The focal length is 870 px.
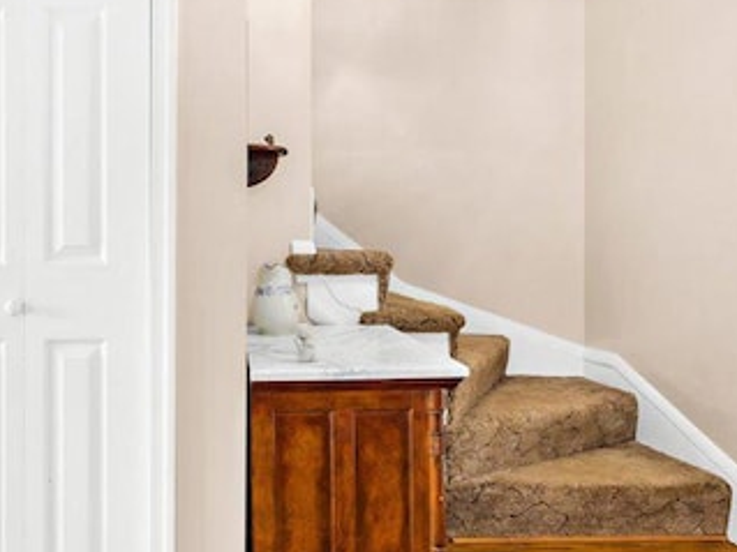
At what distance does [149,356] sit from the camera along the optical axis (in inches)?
79.9

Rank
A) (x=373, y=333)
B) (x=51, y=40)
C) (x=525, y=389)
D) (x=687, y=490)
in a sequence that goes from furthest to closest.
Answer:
(x=525, y=389), (x=687, y=490), (x=373, y=333), (x=51, y=40)

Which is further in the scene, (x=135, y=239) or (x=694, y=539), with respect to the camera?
(x=694, y=539)

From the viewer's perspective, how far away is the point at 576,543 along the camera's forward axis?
314 cm

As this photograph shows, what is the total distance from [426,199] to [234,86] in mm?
2319

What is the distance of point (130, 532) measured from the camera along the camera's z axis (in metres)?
2.04

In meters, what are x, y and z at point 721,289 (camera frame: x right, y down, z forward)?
(1.26, 0.05, 3.34)

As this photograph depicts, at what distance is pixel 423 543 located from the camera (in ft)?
7.04

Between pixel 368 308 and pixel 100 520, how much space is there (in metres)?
1.51

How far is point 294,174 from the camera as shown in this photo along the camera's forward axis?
10.5 feet

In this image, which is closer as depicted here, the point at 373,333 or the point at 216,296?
the point at 216,296

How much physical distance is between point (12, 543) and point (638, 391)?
274 cm

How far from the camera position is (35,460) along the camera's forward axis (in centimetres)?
201

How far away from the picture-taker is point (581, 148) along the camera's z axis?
172 inches

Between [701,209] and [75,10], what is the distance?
96.4 inches

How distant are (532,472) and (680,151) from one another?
138cm

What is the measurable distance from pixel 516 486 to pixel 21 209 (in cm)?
201

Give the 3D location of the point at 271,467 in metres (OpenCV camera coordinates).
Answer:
(-0.24, 0.46, 2.08)

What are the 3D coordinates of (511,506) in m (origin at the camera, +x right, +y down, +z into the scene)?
(0.49, 0.81, 3.17)

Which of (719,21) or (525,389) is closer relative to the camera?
(719,21)

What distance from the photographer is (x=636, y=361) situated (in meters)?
3.93

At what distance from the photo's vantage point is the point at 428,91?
13.9ft

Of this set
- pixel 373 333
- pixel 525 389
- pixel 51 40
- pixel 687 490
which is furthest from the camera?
pixel 525 389
